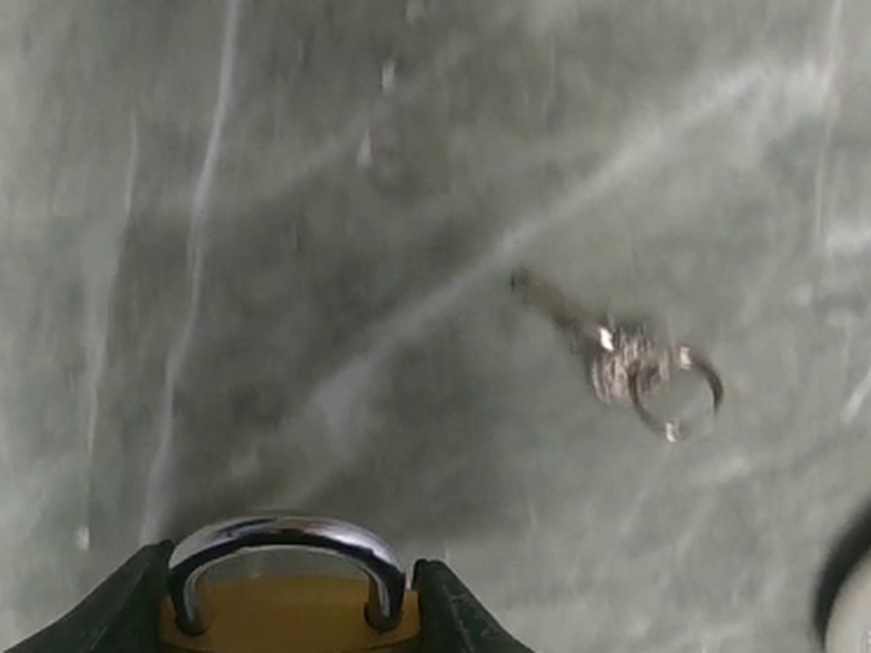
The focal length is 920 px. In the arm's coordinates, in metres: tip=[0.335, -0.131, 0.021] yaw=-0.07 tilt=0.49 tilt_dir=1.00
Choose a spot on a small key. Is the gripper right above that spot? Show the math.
Small key: pixel (628, 365)
Where the gripper would land: (303, 575)
Gap right in the picture ≈ 0.059 m
Gap up in the picture ≈ 0.028 m
Picture right, in the arm's axes = (cos(yaw), sin(yaw)) = (cos(-0.07), sin(-0.07)) = (0.998, -0.070)
Picture up, in the arm's axes = (-sin(yaw), cos(yaw)) = (0.070, 0.998)
Move = gap right × picture right + gap up × picture up = 0.059 × (0.998, -0.070) + 0.028 × (0.070, 0.998) = (0.061, 0.024) m
Goal = tip + move = (0.335, -0.131) + (0.061, 0.024) = (0.396, -0.107) m
Length of the move = √(0.061² + 0.024²) = 0.066 m
Lined up (within 0.02 m)? 0.066 ≥ 0.02, so no
